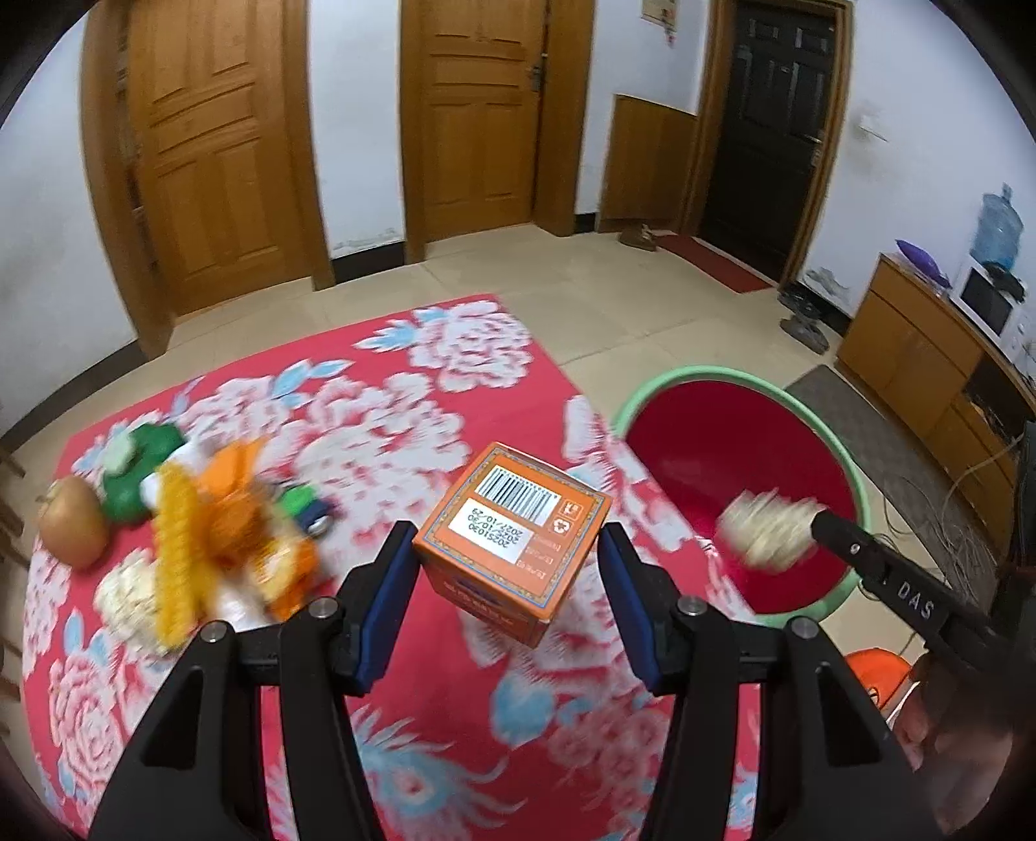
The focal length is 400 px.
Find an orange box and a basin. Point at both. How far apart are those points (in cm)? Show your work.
Orange box: at (518, 518), depth: about 11.0 cm
Basin: at (680, 376), depth: about 33.2 cm
Offset across the image: about 16.5 cm
Depth offset = 33.2 - 11.0 = 22.2 cm
Distance = sqrt(offset across the image^2 + depth offset^2) = sqrt(16.5^2 + 22.2^2) = 27.7 cm
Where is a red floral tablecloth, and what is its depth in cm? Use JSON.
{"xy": [402, 415], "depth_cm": 27.8}
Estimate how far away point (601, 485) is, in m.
0.243
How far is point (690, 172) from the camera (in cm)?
205.6
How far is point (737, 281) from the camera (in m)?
1.890
